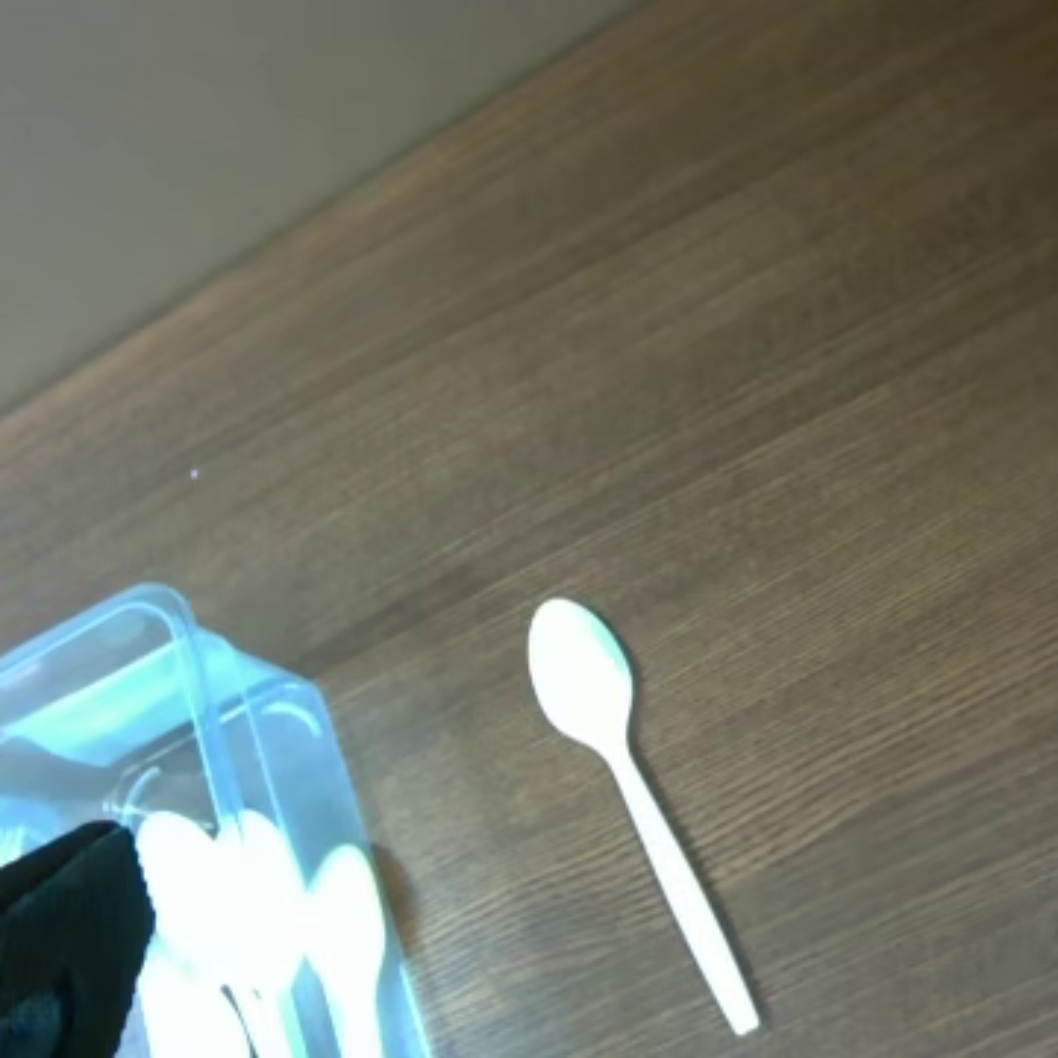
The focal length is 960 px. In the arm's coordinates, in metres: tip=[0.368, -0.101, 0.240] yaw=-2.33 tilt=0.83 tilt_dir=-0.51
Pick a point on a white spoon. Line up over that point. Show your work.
White spoon: at (577, 662)
Going straight down, the gripper lands at: (799, 890)
Gap right in the image ~ -0.080 m
Gap up in the image ~ 0.083 m
Image right, in the arm's axes = (cos(yaw), sin(yaw)) = (cos(-2.33), sin(-2.33)) = (-0.688, -0.725)
Image up, in the arm's axes = (-sin(yaw), cos(yaw)) = (0.725, -0.688)
Move = gap right * image right + gap up * image up = -0.080 * (-0.688, -0.725) + 0.083 * (0.725, -0.688) = (0.115, 0.001) m
New position = tip + move = (0.368, -0.101) + (0.115, 0.001) = (0.483, -0.100) m
Distance to move = sqrt(0.115**2 + 0.001**2) = 0.115 m
Lined up before moving (within 0.02 m)? 0.115 >= 0.02, so no
